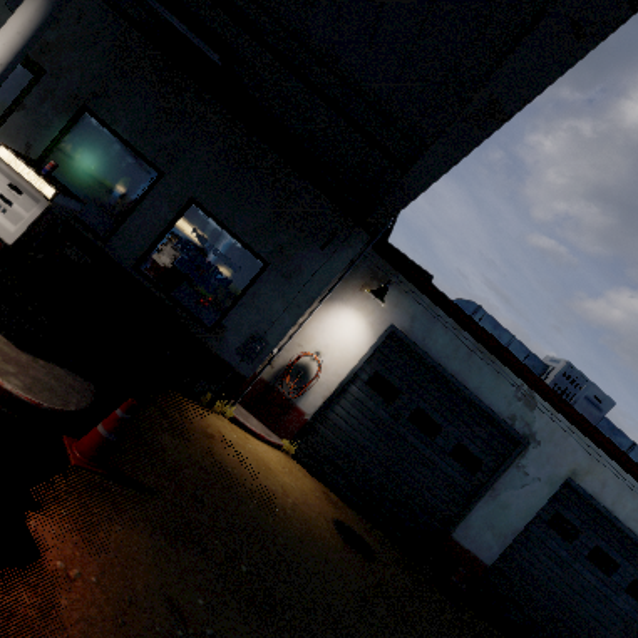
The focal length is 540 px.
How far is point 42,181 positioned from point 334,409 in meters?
6.81

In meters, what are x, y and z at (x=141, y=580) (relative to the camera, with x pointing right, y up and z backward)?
(-1.36, -2.01, -4.07)

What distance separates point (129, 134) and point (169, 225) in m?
1.62

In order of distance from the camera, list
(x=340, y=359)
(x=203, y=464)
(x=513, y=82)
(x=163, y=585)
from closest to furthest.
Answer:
1. (x=513, y=82)
2. (x=163, y=585)
3. (x=203, y=464)
4. (x=340, y=359)

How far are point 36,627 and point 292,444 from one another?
24.0ft

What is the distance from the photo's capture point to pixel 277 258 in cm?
914

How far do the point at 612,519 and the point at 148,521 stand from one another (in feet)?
31.5

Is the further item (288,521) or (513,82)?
(288,521)

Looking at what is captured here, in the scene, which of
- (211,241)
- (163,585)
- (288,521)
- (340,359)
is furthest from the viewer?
(340,359)

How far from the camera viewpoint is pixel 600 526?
1064cm

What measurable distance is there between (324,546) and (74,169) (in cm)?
723

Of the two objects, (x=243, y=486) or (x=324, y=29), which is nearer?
(x=324, y=29)

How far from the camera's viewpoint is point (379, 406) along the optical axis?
10.4 meters

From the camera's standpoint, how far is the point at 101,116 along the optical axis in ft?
29.4

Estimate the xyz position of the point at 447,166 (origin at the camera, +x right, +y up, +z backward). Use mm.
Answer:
(1031, 1209, -4303)

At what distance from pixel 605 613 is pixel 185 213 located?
11300 millimetres

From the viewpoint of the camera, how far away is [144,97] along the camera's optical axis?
8.96m

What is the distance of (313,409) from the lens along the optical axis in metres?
10.2

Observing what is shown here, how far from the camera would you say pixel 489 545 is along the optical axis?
1040 centimetres

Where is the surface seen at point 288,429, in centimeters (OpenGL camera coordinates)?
(-57, -212, -1017)

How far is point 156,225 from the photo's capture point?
29.7ft

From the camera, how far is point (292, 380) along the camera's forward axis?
33.3 ft

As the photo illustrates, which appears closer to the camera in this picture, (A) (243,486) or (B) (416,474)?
(A) (243,486)
